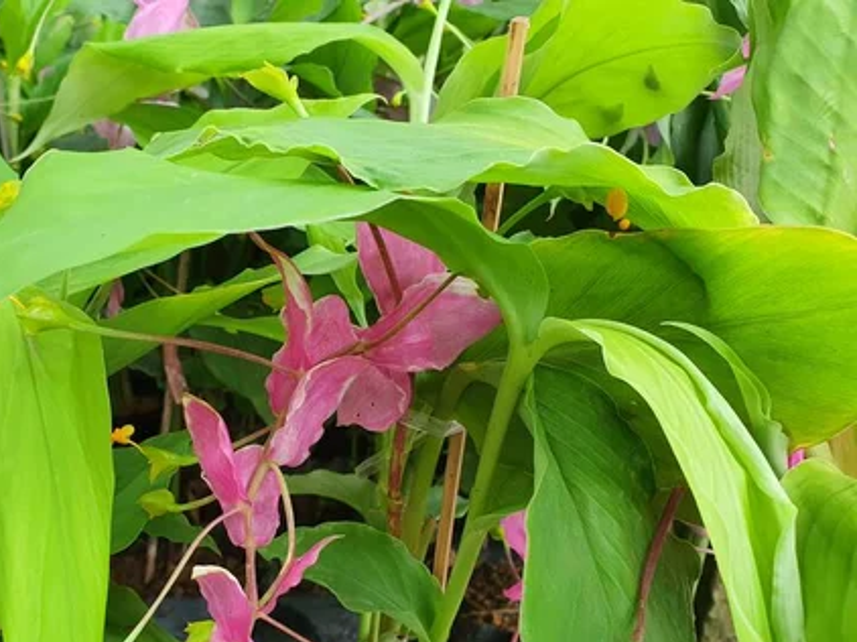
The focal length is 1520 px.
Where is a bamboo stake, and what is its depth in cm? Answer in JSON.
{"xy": [506, 92], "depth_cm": 52.2}
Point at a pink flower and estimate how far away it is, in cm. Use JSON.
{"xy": [372, 350], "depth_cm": 49.4}
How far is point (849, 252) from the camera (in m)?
0.41
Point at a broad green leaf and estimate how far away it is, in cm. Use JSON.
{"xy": [478, 159], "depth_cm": 41.3}
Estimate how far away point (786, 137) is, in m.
0.50
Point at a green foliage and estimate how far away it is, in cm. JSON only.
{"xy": [29, 515], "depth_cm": 45.7}
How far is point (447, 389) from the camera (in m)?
0.54
